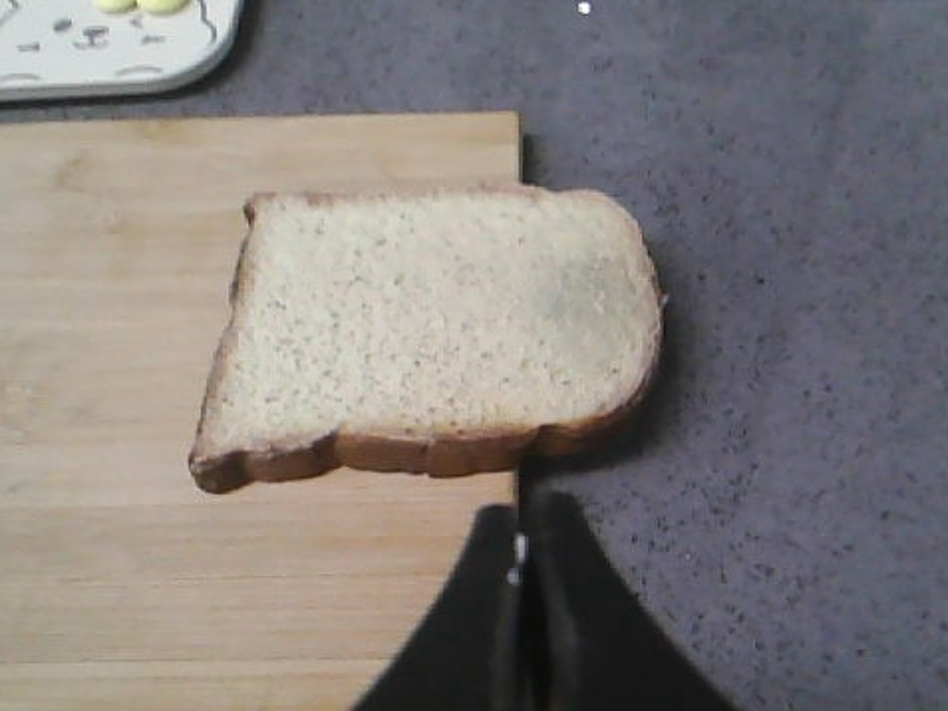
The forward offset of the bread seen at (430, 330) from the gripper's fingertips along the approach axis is 18.2 centimetres.
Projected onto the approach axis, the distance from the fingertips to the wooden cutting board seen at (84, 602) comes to 12.6 centimetres.
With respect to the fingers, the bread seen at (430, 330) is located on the left.
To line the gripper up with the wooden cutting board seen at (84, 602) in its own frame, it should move 12.3 centimetres left and 10.0 centimetres down.
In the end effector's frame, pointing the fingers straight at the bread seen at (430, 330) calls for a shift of 3.2 centimetres left and 4.2 centimetres down.
